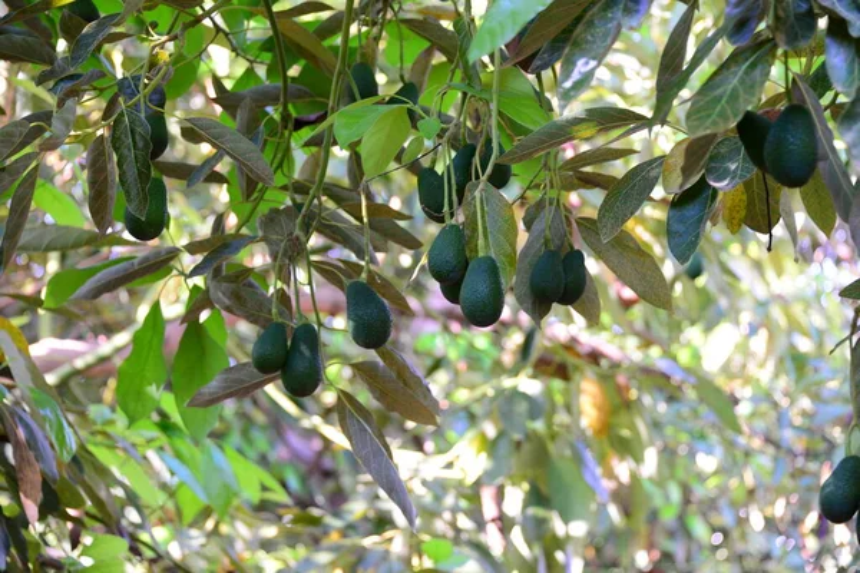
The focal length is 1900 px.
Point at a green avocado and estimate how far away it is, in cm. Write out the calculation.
Location: (791, 146)
Edge pixels: (789, 186), (796, 103)
Size in the image = √((796 − 789)² + (186 − 103)²) = 83 px
Real size ≈ 8.8 cm
Depth = focal length × real size ÷ size in the image = 1900 × 8.8 ÷ 83 = 201.4 cm
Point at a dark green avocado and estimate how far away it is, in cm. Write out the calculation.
Location: (303, 363)
Edge pixels: (300, 397), (307, 323)
Size in the image = √((307 − 300)² + (397 − 323)²) = 74 px
Real size ≈ 9.9 cm
Depth = focal length × real size ÷ size in the image = 1900 × 9.9 ÷ 74 = 254.2 cm
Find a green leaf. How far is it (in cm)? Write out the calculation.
Location: (569, 132)
Edge pixels: (499, 158), (639, 113)
Size in the image = √((639 − 499)² + (158 − 113)²) = 147 px
Real size ≈ 18.0 cm
Depth = focal length × real size ÷ size in the image = 1900 × 18.0 ÷ 147 = 232.7 cm
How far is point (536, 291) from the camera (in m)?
2.46
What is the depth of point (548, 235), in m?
2.53
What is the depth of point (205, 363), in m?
3.23
